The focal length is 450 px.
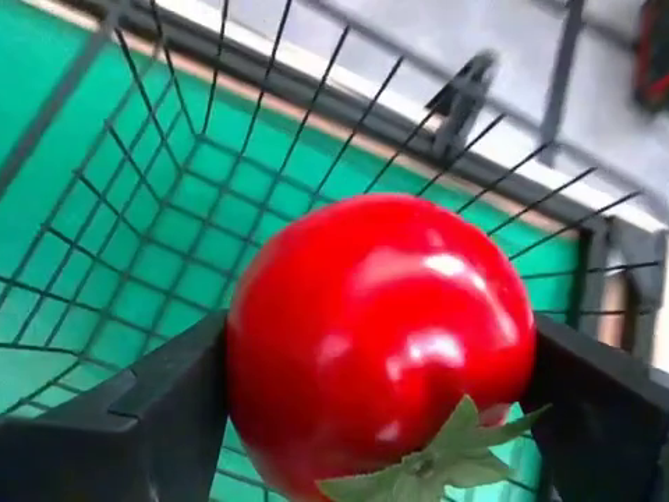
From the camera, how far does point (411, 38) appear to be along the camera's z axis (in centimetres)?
142.2

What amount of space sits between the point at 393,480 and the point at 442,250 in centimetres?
4.1

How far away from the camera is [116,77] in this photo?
30.1cm

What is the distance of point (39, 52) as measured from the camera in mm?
290

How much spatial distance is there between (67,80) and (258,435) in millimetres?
157

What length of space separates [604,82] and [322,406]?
6.355 ft

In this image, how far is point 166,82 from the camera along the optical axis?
1.027 ft

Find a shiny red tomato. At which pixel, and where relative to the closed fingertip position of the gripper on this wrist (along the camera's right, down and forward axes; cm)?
[381,342], offset (-0.4, -0.3, -3.3)

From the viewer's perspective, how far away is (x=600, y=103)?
5.232 ft

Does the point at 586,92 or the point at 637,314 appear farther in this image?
the point at 586,92

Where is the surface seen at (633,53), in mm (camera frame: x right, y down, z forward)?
(1137, -750, 1696)

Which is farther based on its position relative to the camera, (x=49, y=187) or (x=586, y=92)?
(x=586, y=92)

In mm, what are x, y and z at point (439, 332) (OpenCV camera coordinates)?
(18, 14, 77)

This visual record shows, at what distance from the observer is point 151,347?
0.903 feet

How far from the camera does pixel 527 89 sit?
151.7 centimetres

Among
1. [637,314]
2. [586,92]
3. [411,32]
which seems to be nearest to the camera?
[637,314]

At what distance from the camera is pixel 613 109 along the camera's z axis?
1.610 m

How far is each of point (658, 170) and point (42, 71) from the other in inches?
74.91
